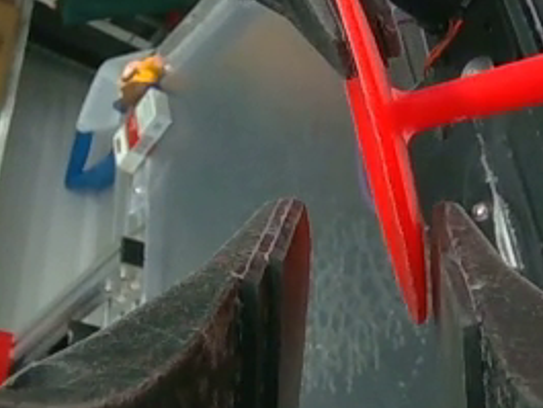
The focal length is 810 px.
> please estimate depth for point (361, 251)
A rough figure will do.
~60cm.
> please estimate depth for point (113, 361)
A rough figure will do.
~8cm.
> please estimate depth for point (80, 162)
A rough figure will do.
~308cm.
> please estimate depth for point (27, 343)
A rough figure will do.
~105cm.
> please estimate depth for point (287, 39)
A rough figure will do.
~80cm.
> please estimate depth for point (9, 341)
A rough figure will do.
~106cm.
